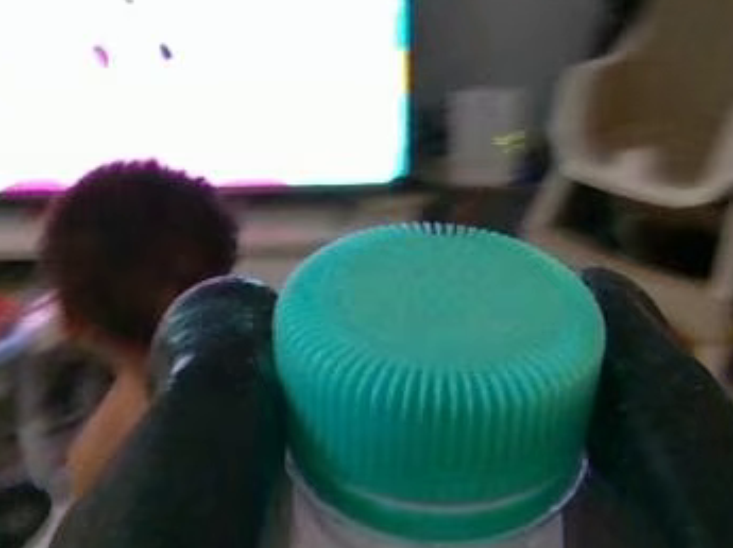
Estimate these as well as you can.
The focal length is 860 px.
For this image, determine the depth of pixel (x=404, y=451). about 7.0 centimetres
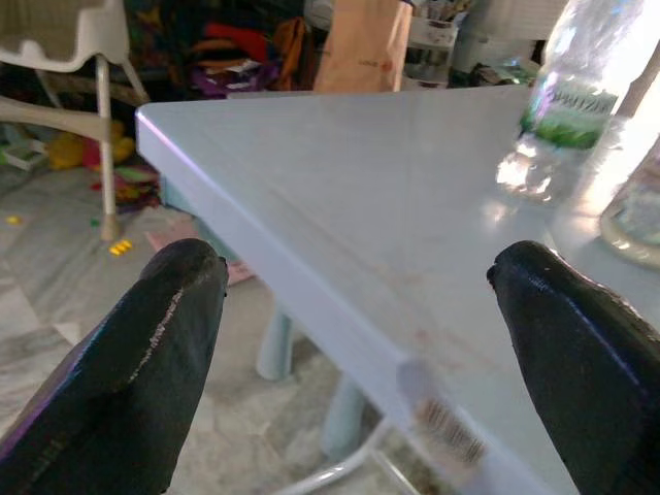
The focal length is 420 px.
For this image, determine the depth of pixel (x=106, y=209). about 135.4 centimetres
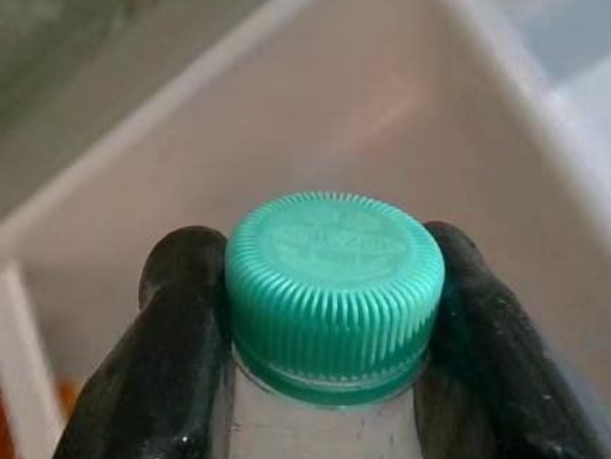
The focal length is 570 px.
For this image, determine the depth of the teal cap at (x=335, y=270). about 7.4 centimetres
